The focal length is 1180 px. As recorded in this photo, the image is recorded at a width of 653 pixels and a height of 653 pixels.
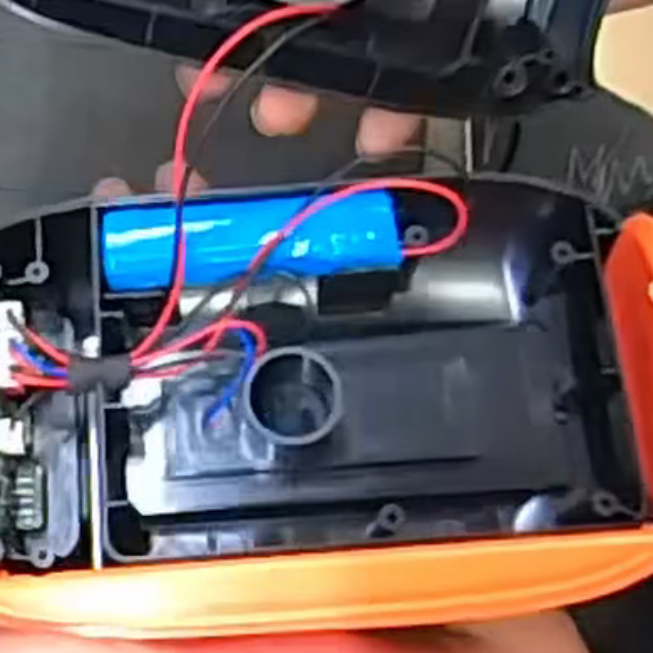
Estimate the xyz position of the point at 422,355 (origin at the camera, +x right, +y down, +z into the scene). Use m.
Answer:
(0.023, 0.007, 0.293)

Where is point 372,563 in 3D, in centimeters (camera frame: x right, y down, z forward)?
(0.9, 4.7, 24.2)

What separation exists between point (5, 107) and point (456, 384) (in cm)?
16.7

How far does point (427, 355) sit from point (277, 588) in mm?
79

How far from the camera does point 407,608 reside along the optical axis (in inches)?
9.39

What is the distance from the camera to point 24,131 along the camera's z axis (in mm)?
358

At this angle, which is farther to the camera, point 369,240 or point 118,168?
point 118,168

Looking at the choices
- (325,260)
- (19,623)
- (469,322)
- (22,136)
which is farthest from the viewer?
(22,136)

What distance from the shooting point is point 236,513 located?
0.282 metres

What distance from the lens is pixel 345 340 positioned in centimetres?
29.4

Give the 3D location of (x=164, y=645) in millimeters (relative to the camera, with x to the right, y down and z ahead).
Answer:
(-32, 62, 234)

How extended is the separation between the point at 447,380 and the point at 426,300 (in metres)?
0.024

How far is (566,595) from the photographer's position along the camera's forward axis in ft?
0.789

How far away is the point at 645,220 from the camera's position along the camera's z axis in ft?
0.856

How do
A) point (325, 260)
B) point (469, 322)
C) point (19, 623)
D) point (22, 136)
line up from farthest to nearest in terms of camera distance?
point (22, 136)
point (469, 322)
point (325, 260)
point (19, 623)

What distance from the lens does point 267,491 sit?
282mm

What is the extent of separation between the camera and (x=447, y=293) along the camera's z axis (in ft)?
0.994

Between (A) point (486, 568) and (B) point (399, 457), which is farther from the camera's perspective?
(B) point (399, 457)

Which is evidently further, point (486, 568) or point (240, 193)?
point (240, 193)

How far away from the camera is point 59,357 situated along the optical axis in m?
0.256

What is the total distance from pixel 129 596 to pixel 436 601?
60mm

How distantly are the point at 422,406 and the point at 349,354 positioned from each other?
0.021 m

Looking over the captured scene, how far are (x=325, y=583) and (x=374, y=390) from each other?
0.202ft
